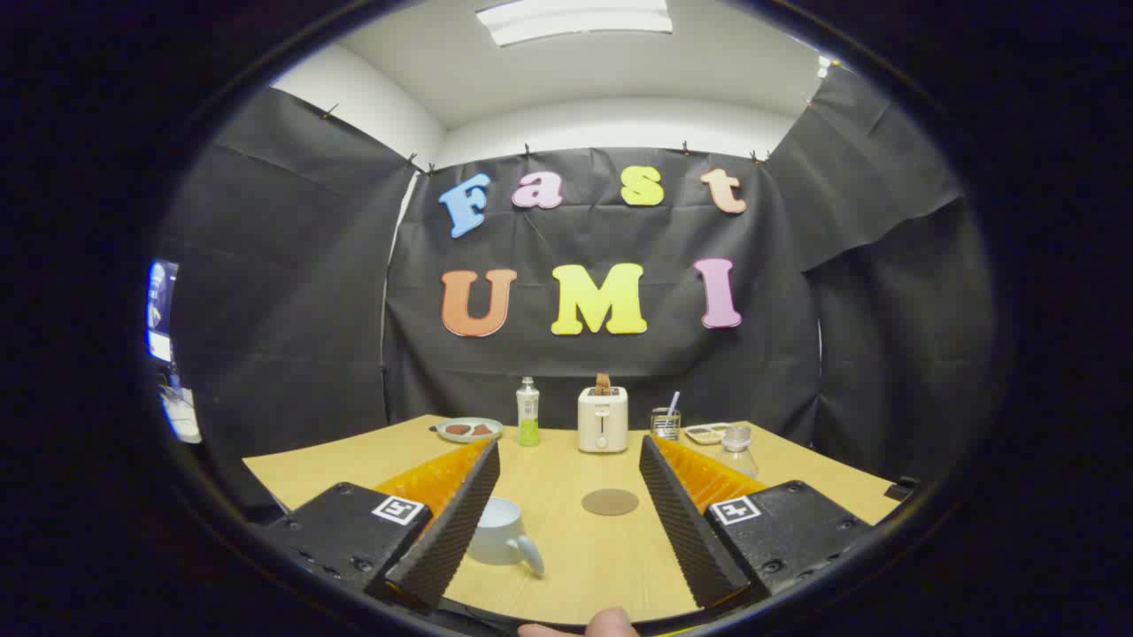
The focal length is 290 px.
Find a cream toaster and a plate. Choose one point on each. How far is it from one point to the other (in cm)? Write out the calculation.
Cream toaster: at (602, 419), depth ≈ 65.9 cm
Plate: at (469, 430), depth ≈ 73.5 cm
Difference in the image plane ≈ 38.2 cm
Depth difference = 73.5 - 65.9 = 7.6 cm
Straight-line distance = √(difference in the image plane² + depth difference²) = √(38.2² + 7.6²) = 38.9 cm
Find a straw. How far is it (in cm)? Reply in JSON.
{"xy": [674, 402], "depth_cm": 77.6}
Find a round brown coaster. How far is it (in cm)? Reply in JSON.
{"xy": [610, 502], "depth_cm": 39.1}
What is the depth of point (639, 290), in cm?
100.4
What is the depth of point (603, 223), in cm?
106.0
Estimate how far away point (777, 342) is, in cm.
85.2
